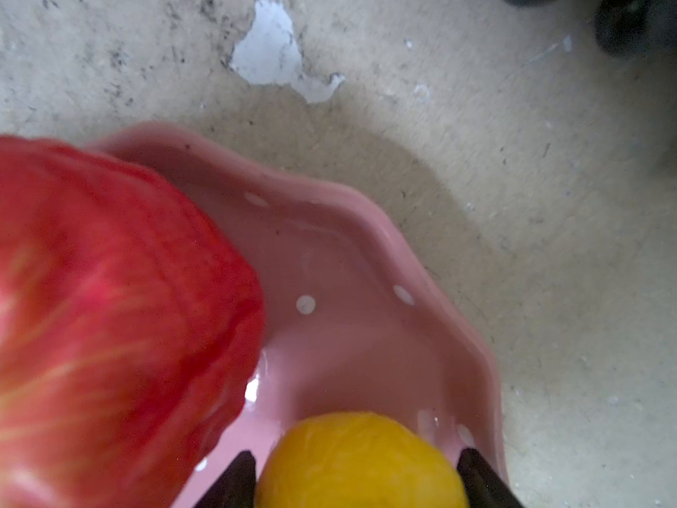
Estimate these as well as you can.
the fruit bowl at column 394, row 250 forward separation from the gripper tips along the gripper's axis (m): 0.017
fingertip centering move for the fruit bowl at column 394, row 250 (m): 0.010 right / 0.056 up
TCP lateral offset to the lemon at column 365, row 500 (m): 0.002 right
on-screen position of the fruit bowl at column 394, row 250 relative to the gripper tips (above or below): above
